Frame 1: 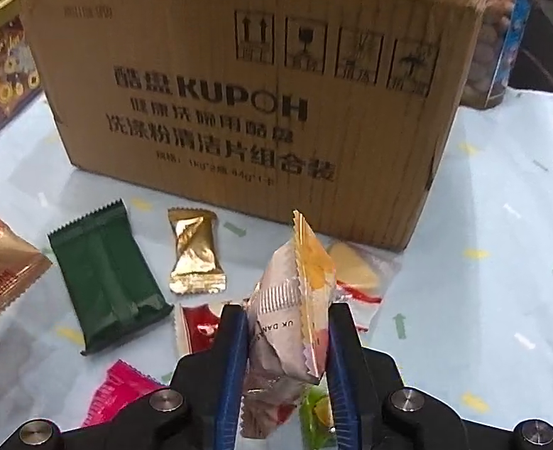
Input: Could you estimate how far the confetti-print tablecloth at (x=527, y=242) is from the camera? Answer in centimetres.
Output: 24.9
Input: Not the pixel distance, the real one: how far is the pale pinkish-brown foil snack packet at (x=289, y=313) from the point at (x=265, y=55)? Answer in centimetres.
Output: 11.2
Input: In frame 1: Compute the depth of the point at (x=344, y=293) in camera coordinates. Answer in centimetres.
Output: 22.0
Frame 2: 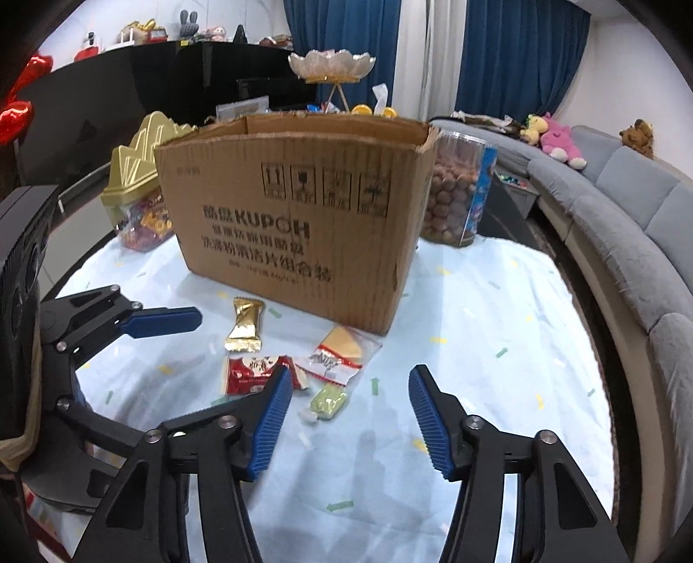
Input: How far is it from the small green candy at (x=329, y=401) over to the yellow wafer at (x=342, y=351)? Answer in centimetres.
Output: 4.1
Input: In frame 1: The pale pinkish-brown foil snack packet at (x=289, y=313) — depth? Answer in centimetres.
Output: 10.8
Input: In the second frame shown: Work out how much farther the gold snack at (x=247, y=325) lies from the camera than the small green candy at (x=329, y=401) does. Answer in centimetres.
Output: 4.0
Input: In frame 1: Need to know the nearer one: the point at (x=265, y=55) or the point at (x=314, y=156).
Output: point at (x=265, y=55)
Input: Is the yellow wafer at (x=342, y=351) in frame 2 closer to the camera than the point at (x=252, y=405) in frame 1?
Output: no
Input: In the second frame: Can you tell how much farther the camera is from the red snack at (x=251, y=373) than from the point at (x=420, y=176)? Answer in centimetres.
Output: 4.2
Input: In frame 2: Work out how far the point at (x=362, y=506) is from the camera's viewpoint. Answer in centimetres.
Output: 12.4
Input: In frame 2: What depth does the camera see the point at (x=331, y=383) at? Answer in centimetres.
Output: 17.8
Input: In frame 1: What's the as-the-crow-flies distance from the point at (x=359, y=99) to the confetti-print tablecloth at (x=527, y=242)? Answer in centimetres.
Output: 16.1
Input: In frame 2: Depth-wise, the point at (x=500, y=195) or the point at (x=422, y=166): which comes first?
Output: point at (x=422, y=166)
